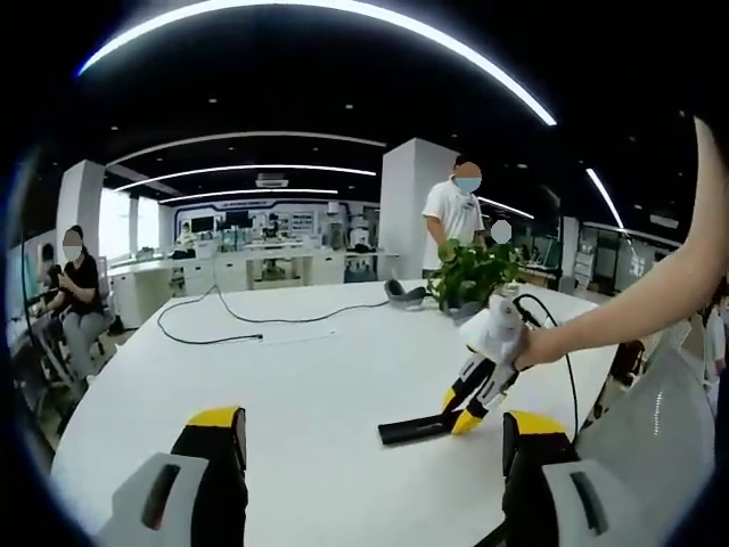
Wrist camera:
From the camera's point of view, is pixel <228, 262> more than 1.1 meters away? yep
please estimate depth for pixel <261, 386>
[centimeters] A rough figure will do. 39 centimeters
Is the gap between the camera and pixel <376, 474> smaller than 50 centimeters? yep
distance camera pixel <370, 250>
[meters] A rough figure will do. 3.13 meters
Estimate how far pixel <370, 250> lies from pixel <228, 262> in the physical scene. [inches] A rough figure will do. 71 inches
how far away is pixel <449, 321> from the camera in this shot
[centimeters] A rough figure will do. 77 centimeters
